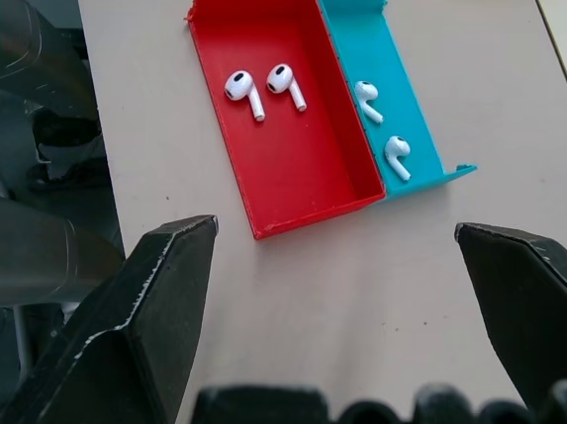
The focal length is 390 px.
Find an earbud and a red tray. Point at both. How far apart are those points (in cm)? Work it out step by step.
Earbud: pixel (240, 86), depth: about 22.8 cm
Red tray: pixel (304, 168), depth: about 24.1 cm
Gap in the image plane: about 5.9 cm
Depth gap = 24.1 - 22.8 = 1.3 cm
Straight-line distance = sqrt(gap in the image plane^2 + depth gap^2) = sqrt(5.9^2 + 1.3^2) = 6.0 cm
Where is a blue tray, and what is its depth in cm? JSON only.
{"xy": [352, 2], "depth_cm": 27.8}
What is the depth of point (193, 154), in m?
0.223
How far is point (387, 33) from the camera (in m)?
0.293
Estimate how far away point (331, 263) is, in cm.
23.4
